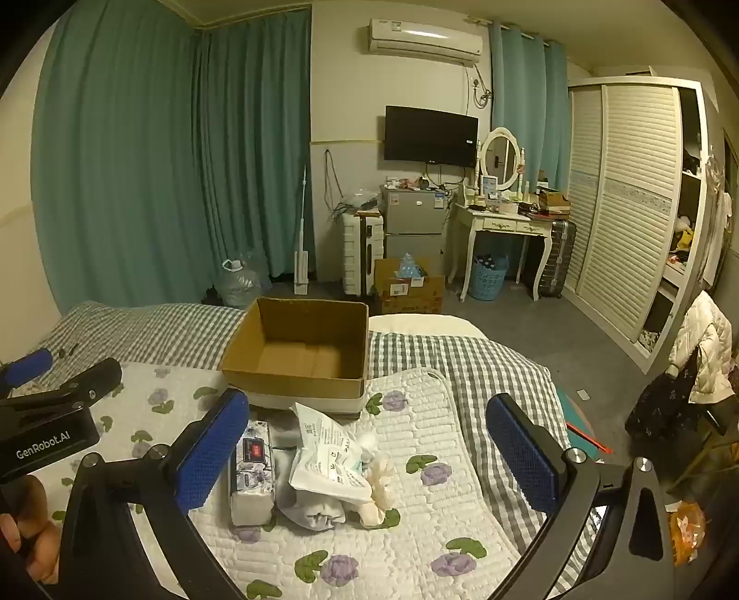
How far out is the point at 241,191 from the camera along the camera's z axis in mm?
1951

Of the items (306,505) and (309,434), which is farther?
(309,434)

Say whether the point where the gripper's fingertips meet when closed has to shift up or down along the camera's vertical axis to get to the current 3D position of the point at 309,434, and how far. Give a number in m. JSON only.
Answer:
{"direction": "down", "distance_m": 0.112}

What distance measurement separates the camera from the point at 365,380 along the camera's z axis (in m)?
0.398

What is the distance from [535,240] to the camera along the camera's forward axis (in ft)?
6.614

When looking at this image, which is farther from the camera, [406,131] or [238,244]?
[238,244]

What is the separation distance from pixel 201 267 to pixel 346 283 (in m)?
1.142

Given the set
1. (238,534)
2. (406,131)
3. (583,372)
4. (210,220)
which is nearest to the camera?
(238,534)

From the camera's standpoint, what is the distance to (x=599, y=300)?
68.12 inches

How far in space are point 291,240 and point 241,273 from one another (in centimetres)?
68.9

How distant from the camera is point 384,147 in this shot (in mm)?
1813

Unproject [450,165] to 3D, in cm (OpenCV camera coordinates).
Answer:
(62.7, -111.3, 194.4)

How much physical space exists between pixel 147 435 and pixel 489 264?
2211 mm

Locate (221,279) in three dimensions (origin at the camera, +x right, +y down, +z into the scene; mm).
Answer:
(-925, -185, 1608)

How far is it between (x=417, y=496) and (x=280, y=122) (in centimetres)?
230.8

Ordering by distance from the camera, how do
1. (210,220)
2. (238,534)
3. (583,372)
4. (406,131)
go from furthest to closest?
(210,220) → (406,131) → (583,372) → (238,534)

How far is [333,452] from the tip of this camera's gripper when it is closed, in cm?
22.9

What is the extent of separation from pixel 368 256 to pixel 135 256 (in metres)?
1.447

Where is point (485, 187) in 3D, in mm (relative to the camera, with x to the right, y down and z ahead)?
(894, -940, 1914)

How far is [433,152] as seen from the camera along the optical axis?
1.842 m

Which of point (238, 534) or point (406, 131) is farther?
point (406, 131)

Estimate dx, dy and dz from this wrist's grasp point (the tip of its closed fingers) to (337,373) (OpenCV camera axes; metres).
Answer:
(-0.058, 0.081, 0.380)

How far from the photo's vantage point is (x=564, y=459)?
6.1 centimetres

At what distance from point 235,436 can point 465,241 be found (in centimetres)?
210.1

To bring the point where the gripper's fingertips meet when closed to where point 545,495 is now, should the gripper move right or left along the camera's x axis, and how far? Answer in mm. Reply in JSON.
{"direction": "right", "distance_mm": 50}

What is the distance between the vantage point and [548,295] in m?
2.120

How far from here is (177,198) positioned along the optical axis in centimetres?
149.3
